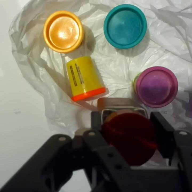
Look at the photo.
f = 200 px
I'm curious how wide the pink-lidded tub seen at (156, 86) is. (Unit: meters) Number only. 0.051
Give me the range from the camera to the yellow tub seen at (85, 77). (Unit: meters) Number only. 0.262
